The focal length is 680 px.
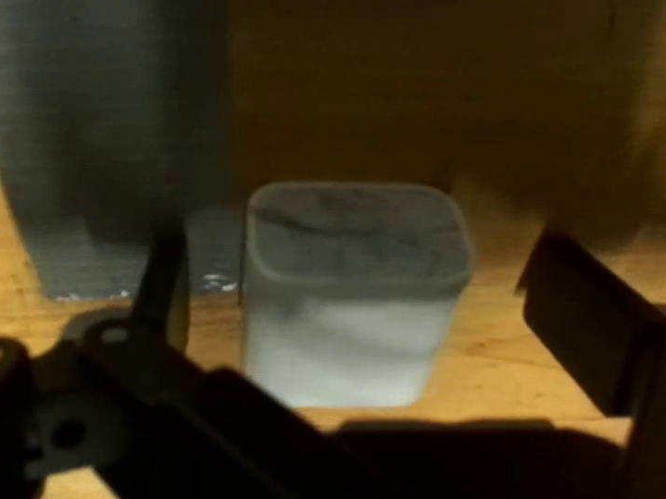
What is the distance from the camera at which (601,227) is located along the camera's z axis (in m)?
0.16

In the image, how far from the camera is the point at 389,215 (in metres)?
0.14

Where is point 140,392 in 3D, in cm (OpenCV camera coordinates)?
(-2.7, 2.0, 9.4)

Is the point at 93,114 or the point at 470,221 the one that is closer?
the point at 93,114

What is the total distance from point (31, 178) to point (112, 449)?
0.185ft

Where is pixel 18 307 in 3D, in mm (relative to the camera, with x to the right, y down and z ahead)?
(-77, 14, 158)

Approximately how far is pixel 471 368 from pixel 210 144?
0.11m

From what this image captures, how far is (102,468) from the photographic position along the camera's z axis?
111 mm

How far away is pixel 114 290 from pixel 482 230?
0.09 meters

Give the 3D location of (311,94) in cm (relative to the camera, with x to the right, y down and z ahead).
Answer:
(-0.4, -2.8, 12.5)

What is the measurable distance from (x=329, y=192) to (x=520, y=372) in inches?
3.71

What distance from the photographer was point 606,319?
5.62 inches

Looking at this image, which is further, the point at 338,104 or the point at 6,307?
the point at 6,307

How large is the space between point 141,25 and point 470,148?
0.07m

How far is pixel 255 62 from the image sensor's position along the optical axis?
0.12 m

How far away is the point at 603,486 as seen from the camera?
0.09 meters

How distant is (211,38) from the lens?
0.372ft

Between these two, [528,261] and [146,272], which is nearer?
[146,272]

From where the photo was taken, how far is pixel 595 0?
119 millimetres

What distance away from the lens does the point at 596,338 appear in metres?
0.15

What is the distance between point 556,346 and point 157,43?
11.0 centimetres
